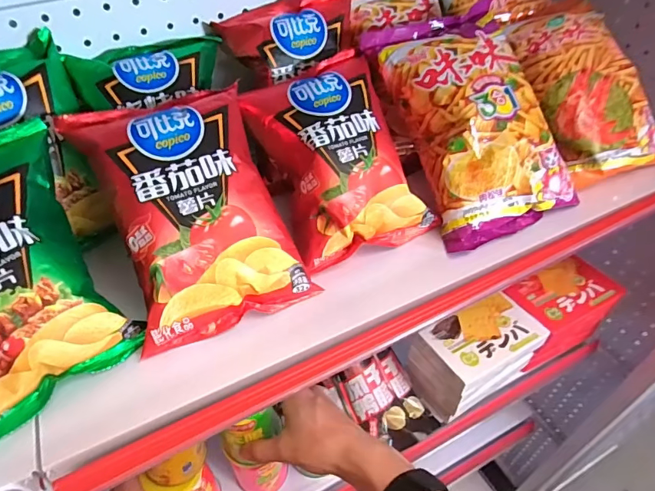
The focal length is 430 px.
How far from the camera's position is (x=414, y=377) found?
613 mm

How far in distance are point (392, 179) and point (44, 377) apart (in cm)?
29.8

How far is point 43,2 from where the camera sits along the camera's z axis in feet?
1.092

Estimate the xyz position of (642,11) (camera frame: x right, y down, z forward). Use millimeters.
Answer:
(396, -297, 585)

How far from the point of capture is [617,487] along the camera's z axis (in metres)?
1.270

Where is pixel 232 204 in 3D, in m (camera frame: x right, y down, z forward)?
(-0.069, -0.030, 0.310)

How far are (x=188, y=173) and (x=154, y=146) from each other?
0.102 ft

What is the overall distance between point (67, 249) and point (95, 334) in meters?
0.063

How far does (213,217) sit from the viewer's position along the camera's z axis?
30.4cm

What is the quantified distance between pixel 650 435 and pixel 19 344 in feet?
4.948

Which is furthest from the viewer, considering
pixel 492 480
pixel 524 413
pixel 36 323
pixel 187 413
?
pixel 492 480

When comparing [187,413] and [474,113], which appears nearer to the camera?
[187,413]

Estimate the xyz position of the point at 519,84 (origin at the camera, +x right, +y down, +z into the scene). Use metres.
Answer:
(0.171, -0.146, 0.406)

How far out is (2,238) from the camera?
0.255m

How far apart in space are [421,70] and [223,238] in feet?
0.755

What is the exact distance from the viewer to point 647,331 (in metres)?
0.711

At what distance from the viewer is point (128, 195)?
29.3 centimetres

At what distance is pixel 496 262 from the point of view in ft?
1.229

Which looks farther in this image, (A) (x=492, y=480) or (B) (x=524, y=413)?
(A) (x=492, y=480)

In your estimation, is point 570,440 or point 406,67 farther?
point 570,440

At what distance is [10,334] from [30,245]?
5.7 cm

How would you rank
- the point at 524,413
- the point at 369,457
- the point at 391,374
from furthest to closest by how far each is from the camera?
1. the point at 524,413
2. the point at 391,374
3. the point at 369,457

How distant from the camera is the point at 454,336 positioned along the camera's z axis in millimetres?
569
